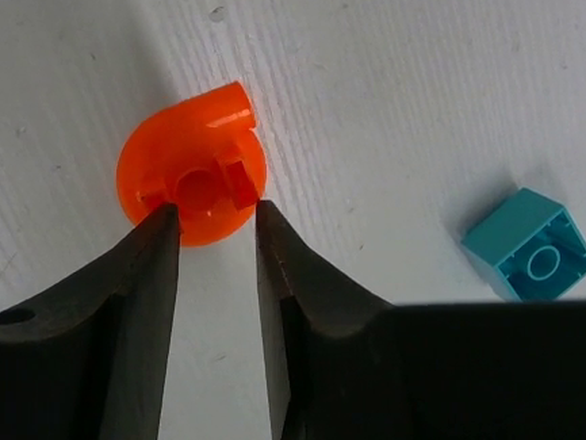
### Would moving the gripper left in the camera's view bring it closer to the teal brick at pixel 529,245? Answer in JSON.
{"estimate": "no"}

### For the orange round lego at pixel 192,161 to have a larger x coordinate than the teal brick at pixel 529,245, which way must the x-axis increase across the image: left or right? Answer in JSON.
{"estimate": "left"}

